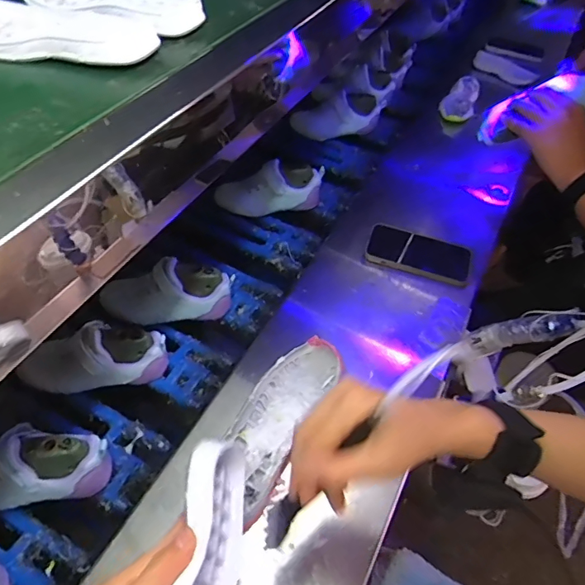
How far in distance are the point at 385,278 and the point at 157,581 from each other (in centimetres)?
52.3

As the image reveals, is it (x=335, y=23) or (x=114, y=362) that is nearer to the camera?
(x=114, y=362)

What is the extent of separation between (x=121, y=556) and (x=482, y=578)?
39.61 inches

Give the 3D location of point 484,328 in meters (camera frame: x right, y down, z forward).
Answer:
(0.241, 0.045, 0.589)

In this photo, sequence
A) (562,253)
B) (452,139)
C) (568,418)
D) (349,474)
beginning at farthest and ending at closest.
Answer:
(452,139), (562,253), (568,418), (349,474)

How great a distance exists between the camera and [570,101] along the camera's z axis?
0.658 m

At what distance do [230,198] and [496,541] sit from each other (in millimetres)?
1004

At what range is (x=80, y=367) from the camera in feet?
1.929

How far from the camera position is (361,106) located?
99.3 centimetres

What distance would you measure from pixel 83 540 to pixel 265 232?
535 millimetres

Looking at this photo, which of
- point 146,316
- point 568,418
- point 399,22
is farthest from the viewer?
point 399,22

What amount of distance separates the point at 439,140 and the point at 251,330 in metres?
0.659

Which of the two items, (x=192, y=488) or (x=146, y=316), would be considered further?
(x=146, y=316)

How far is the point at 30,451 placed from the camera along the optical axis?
1.611ft

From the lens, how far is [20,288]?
0.636 metres

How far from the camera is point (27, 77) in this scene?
0.395 m

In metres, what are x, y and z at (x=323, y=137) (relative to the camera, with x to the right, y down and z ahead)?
(0.067, -0.334, 1.014)

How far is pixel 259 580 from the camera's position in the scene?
0.459 metres

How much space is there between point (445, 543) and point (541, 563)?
21.1 cm

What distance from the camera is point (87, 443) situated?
0.512m

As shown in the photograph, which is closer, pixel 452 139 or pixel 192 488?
pixel 192 488

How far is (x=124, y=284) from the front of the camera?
67.3cm

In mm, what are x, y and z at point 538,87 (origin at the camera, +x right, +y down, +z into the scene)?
(370, -309, 707)
